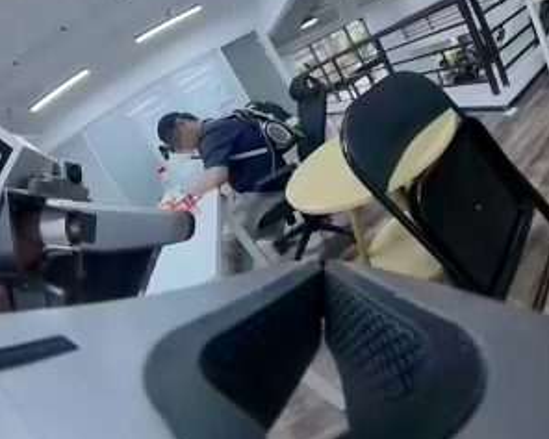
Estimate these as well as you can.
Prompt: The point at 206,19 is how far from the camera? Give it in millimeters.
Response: 4355 millimeters

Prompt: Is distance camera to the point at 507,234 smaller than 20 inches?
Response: No

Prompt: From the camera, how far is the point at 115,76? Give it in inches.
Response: 179.7 inches

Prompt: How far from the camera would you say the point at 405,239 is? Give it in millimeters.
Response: 1052 millimeters

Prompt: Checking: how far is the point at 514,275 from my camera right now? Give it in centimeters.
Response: 61.5 centimeters

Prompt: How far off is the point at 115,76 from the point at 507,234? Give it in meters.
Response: 5.959 meters

